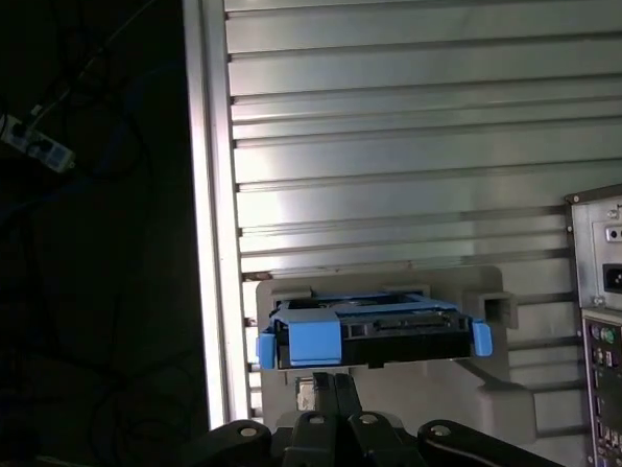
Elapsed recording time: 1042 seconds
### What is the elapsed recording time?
The elapsed recording time is 1042 seconds.

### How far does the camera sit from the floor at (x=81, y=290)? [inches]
46 inches

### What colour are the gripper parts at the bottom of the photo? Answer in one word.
Black

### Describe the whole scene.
A ribbed metal surface holds a grey plastic holder with a hard drive in a plastic frame resting in it. Part of a computer case with ports shows at the right edge, and a dark area with cables lies to the left. Black gripper parts reach in from the bottom.

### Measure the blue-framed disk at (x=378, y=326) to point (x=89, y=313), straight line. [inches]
46 inches

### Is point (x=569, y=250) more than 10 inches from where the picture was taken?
Yes

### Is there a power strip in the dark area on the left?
Yes, there is a power strip in the dark area on the left.

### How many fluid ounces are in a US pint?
16 fluid ounces

